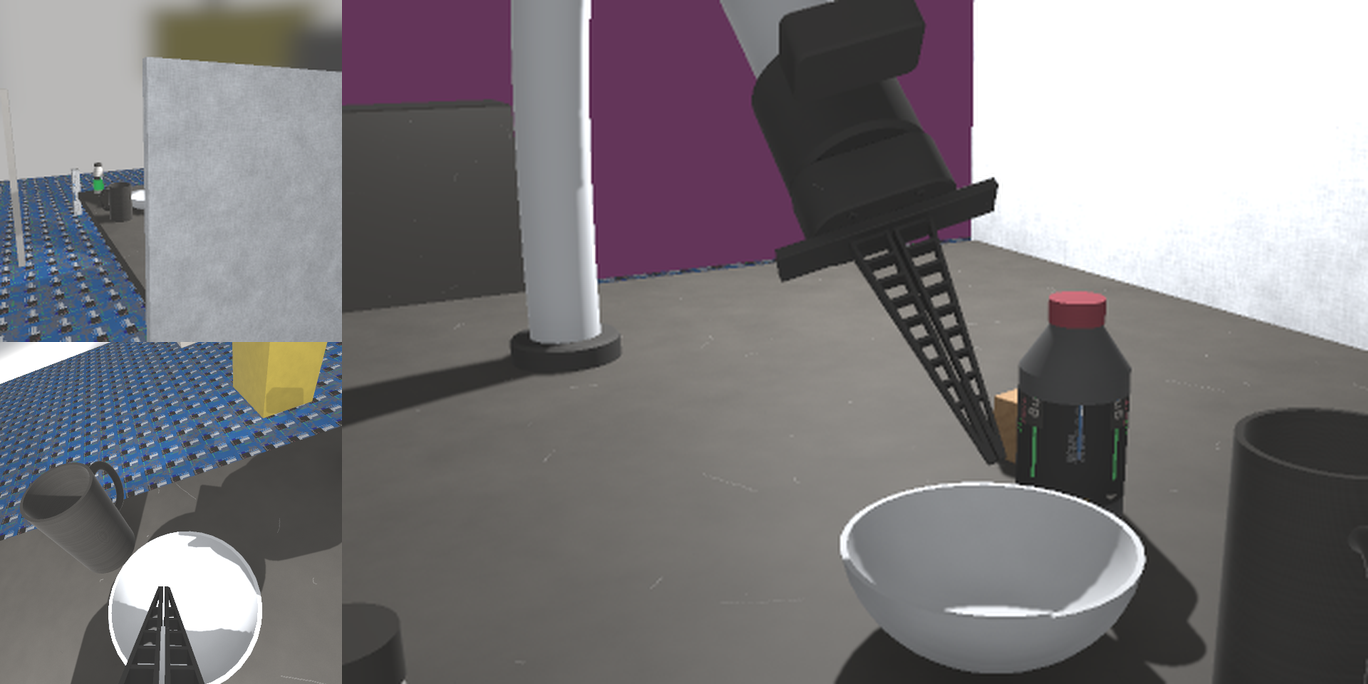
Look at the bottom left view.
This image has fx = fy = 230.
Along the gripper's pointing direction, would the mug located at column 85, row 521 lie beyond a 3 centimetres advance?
Yes
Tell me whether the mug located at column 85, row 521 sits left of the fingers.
Yes
